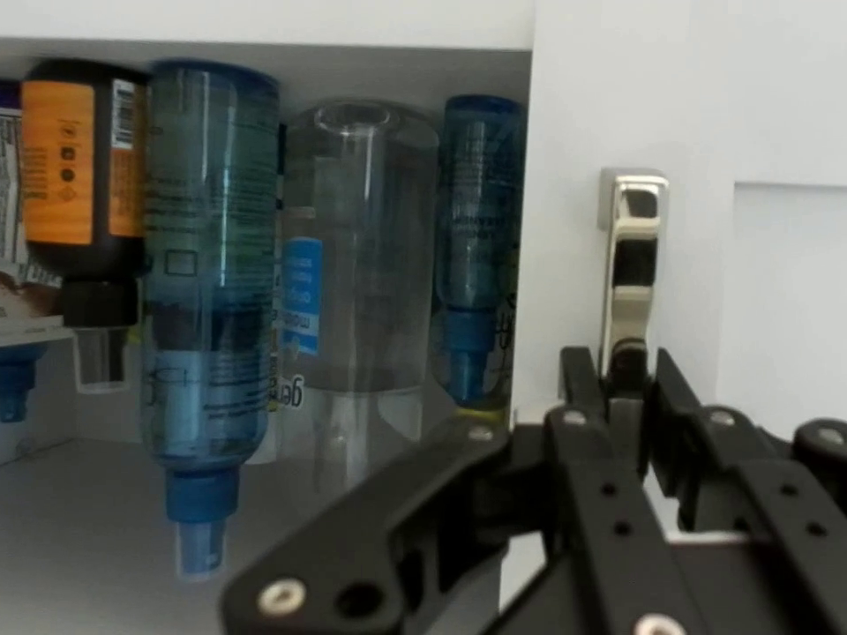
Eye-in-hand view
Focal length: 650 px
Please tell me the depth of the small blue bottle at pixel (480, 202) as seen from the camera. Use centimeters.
Approximately 26.2 centimeters.
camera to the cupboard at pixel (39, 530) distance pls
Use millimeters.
The camera is 370 millimeters from the cupboard at pixel (39, 530).
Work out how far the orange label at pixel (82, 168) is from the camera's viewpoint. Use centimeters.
Estimated at 23.3 centimeters.
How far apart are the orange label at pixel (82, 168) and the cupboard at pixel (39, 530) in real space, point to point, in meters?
Close to 0.248 meters.
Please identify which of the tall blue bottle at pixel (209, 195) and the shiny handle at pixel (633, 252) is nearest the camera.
It's the shiny handle.
